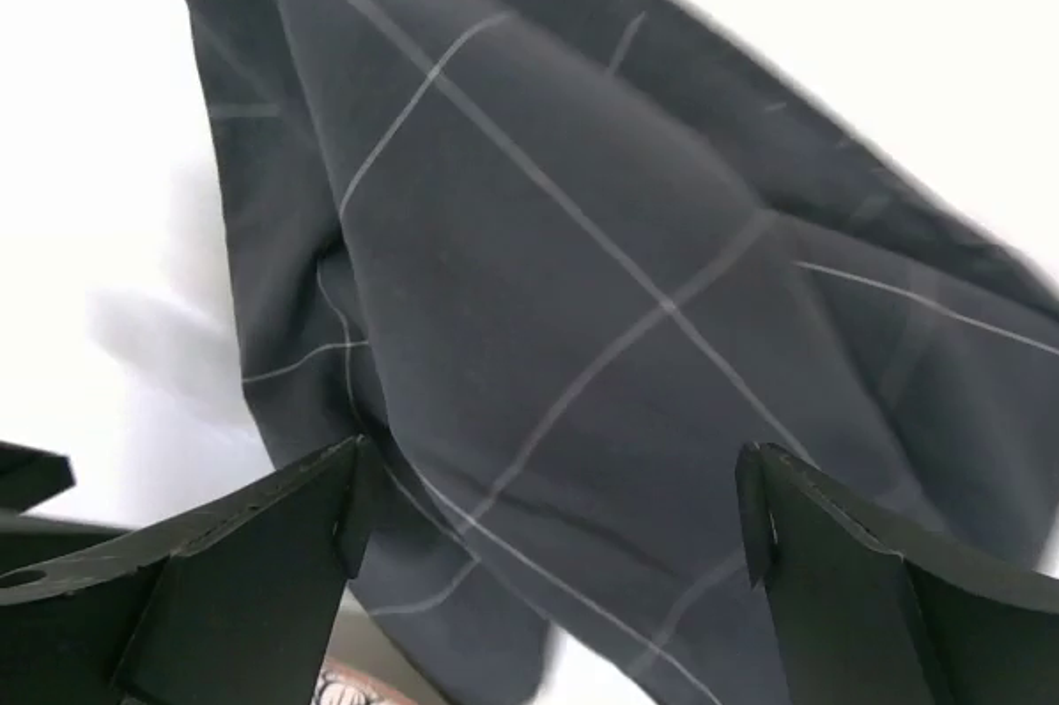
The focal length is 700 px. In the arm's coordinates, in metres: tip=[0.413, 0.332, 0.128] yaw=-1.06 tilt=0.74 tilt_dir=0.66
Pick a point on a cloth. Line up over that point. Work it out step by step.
Cloth: at (553, 247)
Spot straight below the gripper: (594, 398)
Offset right in the image ≈ -0.010 m
Offset up in the image ≈ 0.046 m
Image right, in the arm's axes = (cos(yaw), sin(yaw)) = (cos(-1.06), sin(-1.06)) = (0.489, -0.872)
Image up, in the arm's axes = (-sin(yaw), cos(yaw)) = (0.872, 0.489)
Move = offset right · image right + offset up · image up = -0.010 · (0.489, -0.872) + 0.046 · (0.872, 0.489) = (0.035, 0.031) m
Goal = tip + move = (0.413, 0.332) + (0.035, 0.031) = (0.448, 0.363) m
Length of the move = √(0.035² + 0.031²) = 0.047 m
Lined up already (within 0.02 m)? 0.047 ≥ 0.02, so no
